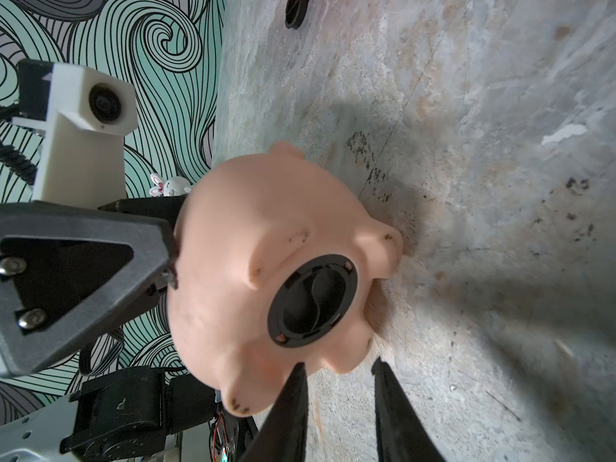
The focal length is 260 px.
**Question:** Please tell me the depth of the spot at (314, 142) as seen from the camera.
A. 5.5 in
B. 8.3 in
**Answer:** B

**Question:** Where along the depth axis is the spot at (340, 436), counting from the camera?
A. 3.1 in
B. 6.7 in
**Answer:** B

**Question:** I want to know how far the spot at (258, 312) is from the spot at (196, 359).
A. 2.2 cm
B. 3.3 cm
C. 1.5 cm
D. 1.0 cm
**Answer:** B

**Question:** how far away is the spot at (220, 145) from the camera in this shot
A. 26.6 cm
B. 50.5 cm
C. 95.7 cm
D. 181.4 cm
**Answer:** B

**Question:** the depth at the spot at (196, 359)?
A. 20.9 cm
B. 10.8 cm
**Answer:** B

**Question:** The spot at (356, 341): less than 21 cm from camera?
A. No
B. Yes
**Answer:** B

